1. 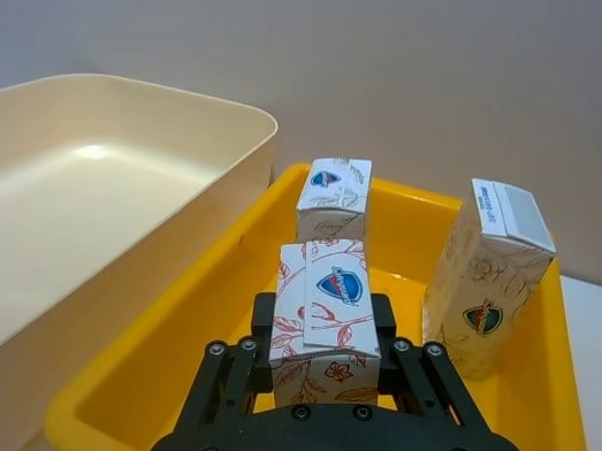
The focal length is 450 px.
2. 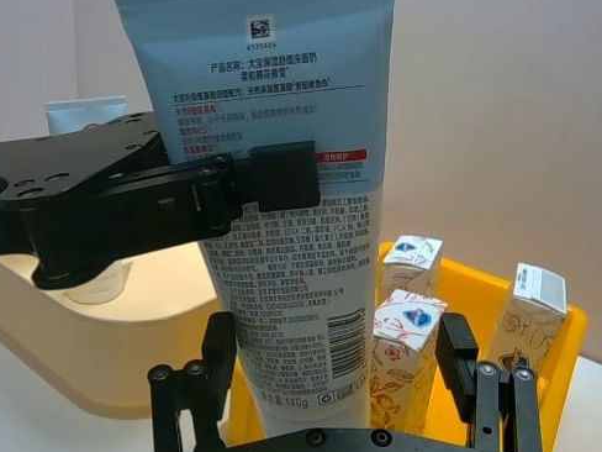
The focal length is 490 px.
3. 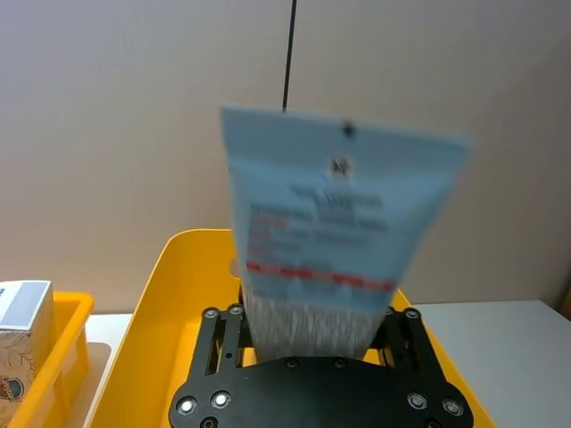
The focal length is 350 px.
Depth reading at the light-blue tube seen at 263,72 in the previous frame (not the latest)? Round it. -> around 14cm
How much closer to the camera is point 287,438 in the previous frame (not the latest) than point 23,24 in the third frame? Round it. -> 17cm
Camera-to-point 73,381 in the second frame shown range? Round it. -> around 32cm
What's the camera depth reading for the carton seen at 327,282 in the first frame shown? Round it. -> around 16cm
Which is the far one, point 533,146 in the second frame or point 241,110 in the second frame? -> point 533,146 in the second frame
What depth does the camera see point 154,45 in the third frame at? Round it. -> around 31cm
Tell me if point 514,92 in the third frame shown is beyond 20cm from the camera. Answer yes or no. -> yes
